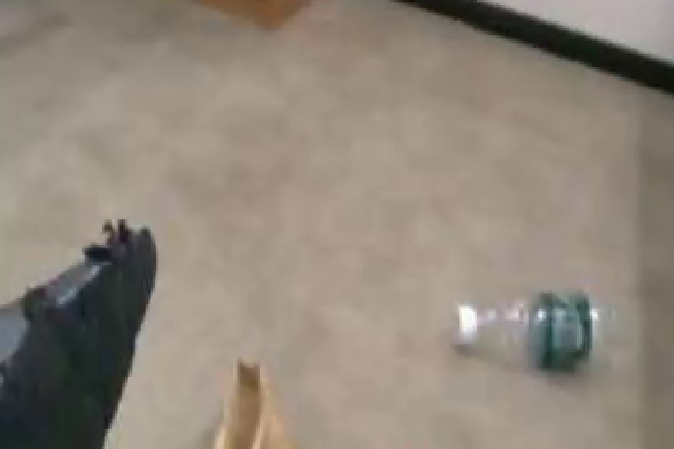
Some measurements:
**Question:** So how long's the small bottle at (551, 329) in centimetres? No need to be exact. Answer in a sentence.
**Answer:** Physically, the small bottle at (551, 329) is about 16 centimeters in length.

